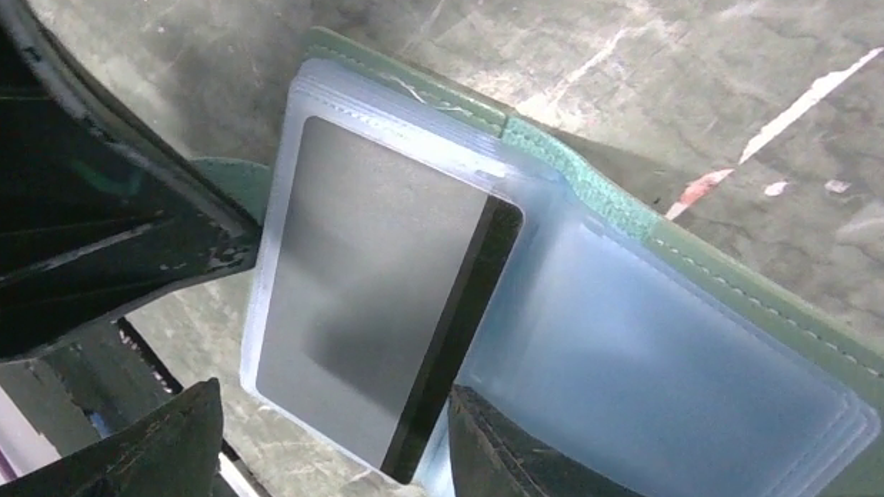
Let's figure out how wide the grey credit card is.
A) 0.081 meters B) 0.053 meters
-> B)
